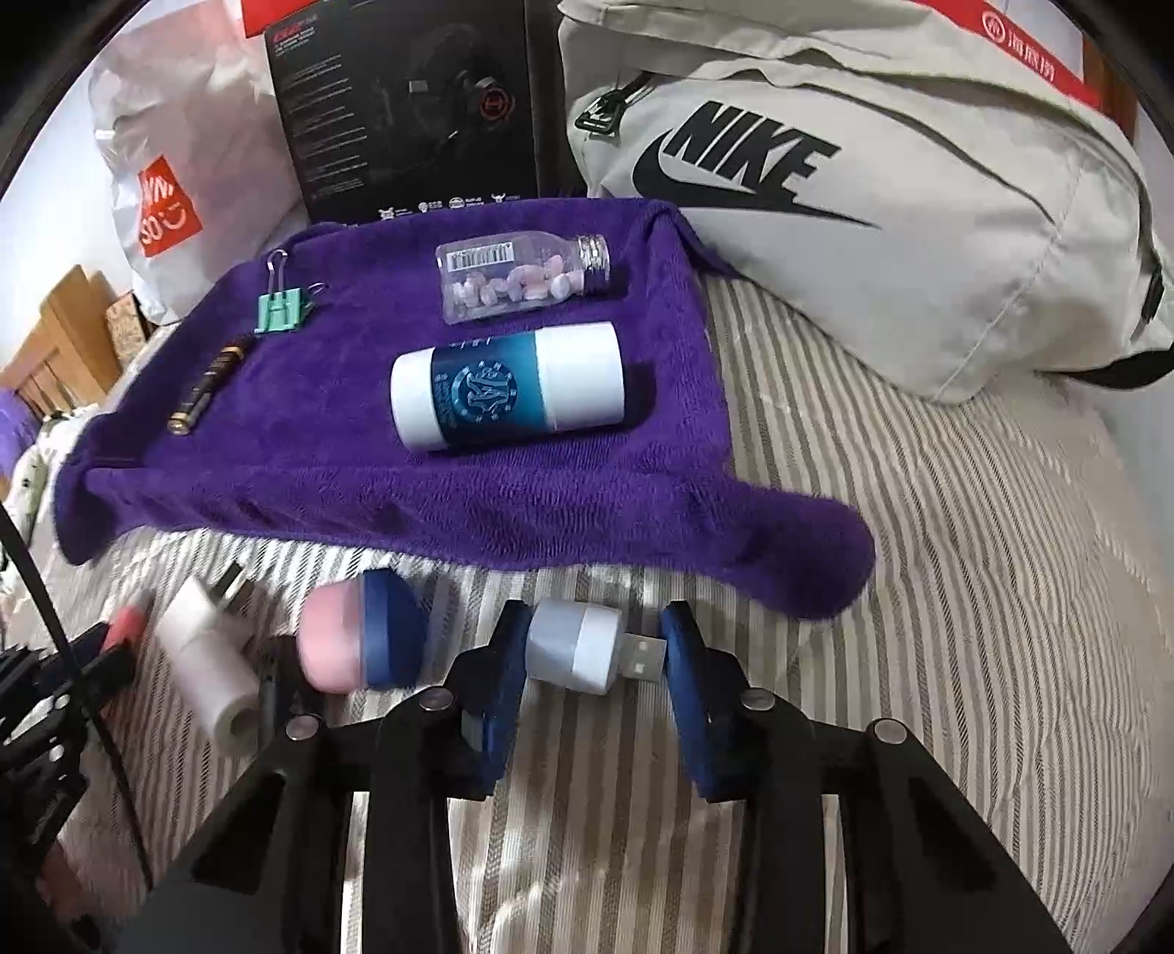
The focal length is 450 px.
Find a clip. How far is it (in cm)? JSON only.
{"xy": [281, 309], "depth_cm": 21.1}
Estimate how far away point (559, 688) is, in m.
0.116
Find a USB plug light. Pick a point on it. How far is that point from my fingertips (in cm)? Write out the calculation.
Where the fingertips would meet: pixel (600, 624), depth ≈ 12.9 cm
USB plug light: pixel (591, 650), depth ≈ 10.3 cm
Forward = object depth - fingertip depth = 10.3 - 12.9 = -2.6 cm
Right of the fingertips ≈ -0.2 cm
Down from the fingertips ≈ -0.1 cm
Total distance = √(forward² + right² + down²) = √((-2.6)² + (-0.2)² + (-0.1)²) = 2.6 cm
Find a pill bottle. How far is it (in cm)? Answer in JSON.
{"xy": [525, 279], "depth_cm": 18.6}
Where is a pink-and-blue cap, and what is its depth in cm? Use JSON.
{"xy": [367, 639], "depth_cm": 10.5}
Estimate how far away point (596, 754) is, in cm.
10.6
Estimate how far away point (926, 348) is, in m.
0.156
